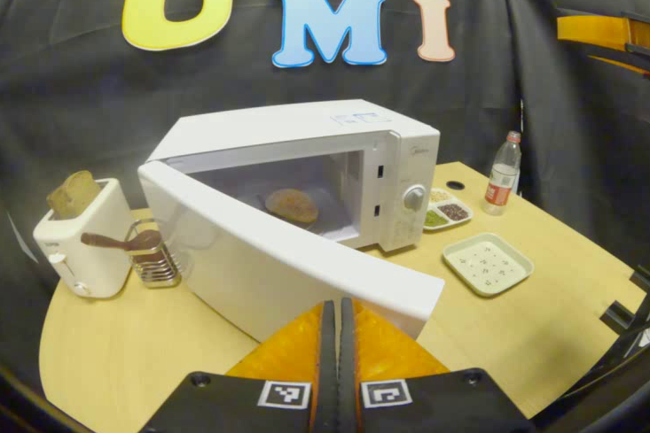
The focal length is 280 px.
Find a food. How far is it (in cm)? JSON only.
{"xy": [292, 205], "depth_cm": 57.4}
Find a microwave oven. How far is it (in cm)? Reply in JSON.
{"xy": [337, 145], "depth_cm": 40.1}
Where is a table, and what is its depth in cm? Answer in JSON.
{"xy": [142, 357], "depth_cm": 25.9}
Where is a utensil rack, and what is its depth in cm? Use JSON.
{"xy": [155, 260], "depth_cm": 39.5}
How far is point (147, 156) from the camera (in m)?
0.62
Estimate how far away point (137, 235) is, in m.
0.40
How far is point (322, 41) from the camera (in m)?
0.72
